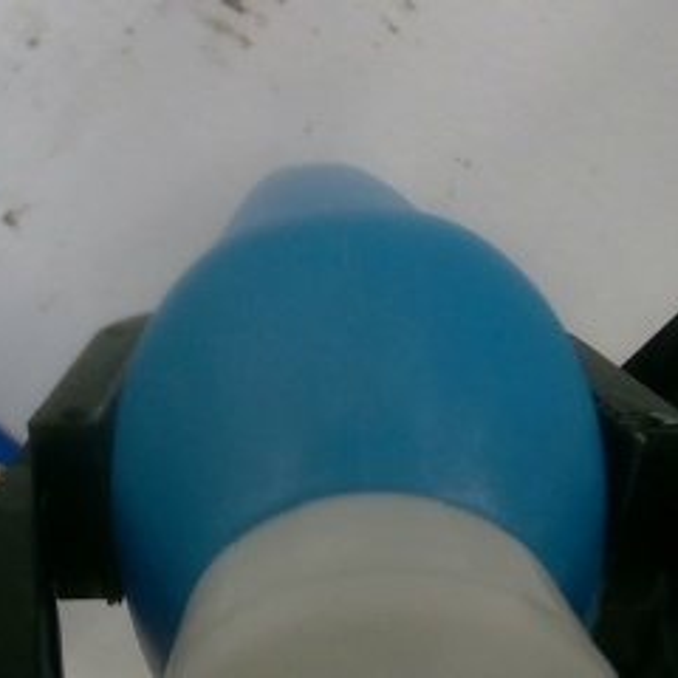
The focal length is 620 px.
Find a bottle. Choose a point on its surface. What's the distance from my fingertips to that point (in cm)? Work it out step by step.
Where the fingertips would meet: pixel (321, 380), depth ≈ 11.4 cm
Bottle: pixel (357, 481), depth ≈ 6.4 cm
Ahead = object depth - fingertip depth = 6.4 - 11.4 = -5.0 cm
Right of the fingertips ≈ 0.0 cm
Down from the fingertips ≈ 0.7 cm
Distance = sqrt(ahead^2 + right^2 + down^2) = sqrt((-5.0)^2 + 0.0^2 + 0.7^2) = 5.0 cm
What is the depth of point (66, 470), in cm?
7.6
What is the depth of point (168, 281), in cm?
28.2
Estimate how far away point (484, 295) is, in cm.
7.6
